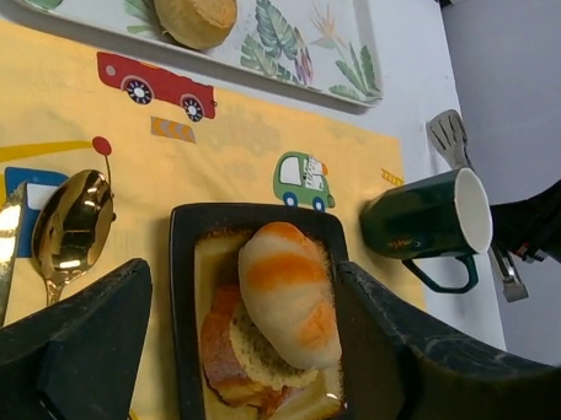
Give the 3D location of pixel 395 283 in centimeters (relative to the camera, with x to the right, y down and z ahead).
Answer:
(13.0, 8.3, 55.1)

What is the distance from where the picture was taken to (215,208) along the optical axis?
1.113 feet

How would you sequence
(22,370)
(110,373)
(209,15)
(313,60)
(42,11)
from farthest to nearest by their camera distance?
(313,60), (209,15), (42,11), (110,373), (22,370)

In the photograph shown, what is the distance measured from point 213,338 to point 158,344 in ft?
0.120

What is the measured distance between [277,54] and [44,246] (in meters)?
0.293

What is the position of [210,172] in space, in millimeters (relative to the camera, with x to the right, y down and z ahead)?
(-54, -29, 376)

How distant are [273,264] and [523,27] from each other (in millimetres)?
739

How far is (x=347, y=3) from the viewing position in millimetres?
590

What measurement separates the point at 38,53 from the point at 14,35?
0.016 m

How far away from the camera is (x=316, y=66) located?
20.07 inches

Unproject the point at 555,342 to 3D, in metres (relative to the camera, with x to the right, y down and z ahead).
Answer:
(0.429, 0.207, 0.764)

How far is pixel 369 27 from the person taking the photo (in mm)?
598

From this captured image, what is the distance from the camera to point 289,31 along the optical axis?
1.592ft

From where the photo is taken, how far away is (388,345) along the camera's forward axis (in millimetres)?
89

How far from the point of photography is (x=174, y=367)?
31.6 cm

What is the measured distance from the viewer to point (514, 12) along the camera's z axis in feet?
2.726

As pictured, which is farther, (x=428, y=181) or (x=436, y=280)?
(x=436, y=280)

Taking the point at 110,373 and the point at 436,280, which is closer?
the point at 110,373

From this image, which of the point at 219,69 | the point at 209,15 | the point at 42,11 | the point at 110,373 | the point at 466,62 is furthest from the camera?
the point at 466,62

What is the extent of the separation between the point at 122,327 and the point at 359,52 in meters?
0.540

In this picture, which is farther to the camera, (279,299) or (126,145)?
(126,145)

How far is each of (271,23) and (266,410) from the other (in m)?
0.345

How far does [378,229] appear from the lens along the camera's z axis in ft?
1.646
